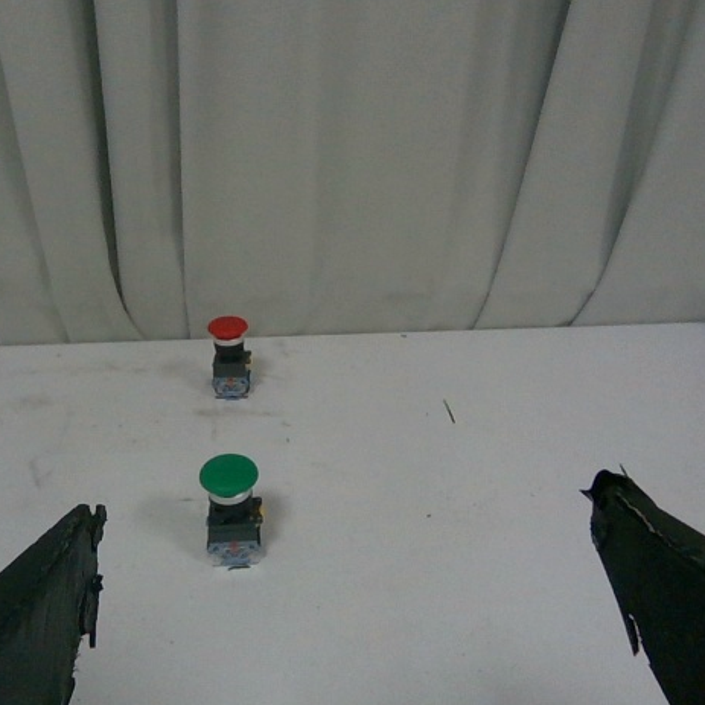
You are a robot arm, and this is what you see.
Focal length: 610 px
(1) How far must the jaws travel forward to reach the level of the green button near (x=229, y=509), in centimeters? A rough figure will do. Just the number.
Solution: 22
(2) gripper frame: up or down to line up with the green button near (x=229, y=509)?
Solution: down
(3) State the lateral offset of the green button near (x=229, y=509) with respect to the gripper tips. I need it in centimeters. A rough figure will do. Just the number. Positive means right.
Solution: -4
